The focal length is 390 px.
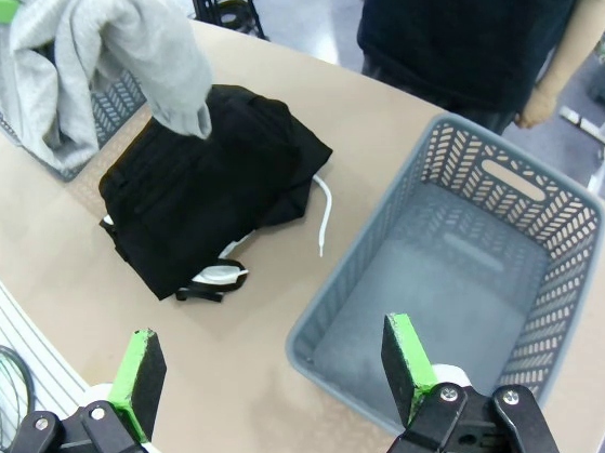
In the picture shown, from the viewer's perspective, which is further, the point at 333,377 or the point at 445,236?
the point at 445,236

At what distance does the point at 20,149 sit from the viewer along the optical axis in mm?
602

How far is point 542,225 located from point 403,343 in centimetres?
39.9

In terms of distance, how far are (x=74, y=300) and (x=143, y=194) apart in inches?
7.54

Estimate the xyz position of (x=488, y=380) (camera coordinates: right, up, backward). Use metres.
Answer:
(0.213, -0.173, -0.390)

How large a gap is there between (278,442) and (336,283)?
0.199m

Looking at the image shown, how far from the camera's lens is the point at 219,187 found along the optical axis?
0.430 m

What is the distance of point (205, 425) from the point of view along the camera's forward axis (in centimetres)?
39.8

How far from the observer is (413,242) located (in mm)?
464

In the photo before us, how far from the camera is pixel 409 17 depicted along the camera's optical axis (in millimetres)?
561

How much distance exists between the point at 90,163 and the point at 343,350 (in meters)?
0.478

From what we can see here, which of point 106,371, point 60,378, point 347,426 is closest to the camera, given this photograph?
point 347,426

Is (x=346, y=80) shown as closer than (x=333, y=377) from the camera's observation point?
No

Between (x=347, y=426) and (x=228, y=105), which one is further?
(x=228, y=105)

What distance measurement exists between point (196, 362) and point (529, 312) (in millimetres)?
402

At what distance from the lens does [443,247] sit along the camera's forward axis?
0.459 metres

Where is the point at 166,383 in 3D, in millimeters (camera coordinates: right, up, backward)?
(-160, -185, -420)

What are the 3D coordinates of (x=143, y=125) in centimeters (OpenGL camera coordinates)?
(-25.6, 16.3, -58.7)

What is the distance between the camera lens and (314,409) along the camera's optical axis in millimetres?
399

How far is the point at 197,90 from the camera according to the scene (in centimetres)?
28.7

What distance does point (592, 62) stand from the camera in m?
1.777

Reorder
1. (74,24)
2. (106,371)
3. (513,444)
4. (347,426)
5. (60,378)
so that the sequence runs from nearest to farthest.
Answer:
(513,444)
(74,24)
(347,426)
(106,371)
(60,378)

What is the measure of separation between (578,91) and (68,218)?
2295 mm
